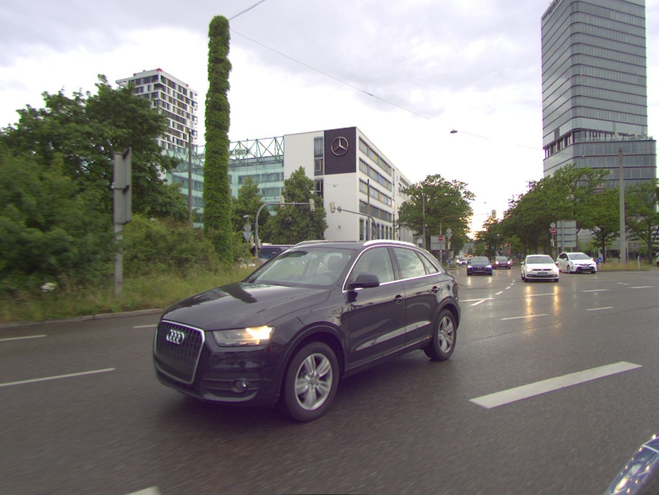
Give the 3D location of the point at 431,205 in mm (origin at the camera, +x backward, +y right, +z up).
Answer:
(-66912, 16706, 6679)

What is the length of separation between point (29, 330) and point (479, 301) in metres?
11.1

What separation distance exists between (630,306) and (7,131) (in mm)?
32081

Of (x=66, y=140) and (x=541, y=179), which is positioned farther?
(x=541, y=179)

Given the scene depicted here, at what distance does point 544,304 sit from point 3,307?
13.1 metres

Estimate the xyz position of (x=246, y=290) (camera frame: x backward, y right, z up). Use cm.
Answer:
(-413, -83, -42)

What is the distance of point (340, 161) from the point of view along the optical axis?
2691 inches

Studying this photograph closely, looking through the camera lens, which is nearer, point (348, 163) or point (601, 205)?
point (601, 205)

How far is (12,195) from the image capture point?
1003cm

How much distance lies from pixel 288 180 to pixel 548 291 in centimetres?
4978

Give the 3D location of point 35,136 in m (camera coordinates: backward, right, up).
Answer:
(-25.09, -18.20, 6.60)

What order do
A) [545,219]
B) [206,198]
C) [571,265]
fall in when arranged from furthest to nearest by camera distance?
[545,219] > [571,265] > [206,198]

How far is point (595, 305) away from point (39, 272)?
1398 cm

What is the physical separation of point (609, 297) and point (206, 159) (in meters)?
16.0

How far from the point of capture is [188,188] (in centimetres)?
3438

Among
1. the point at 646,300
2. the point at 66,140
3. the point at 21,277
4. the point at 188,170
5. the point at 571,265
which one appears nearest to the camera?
the point at 21,277

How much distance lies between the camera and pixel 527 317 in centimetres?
883

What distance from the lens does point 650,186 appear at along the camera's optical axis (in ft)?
206

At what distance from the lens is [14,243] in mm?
9096

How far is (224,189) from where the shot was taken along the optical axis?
59.5 feet

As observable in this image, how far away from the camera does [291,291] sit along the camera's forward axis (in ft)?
13.3

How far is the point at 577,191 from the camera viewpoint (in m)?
50.1

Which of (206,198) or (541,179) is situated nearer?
(206,198)
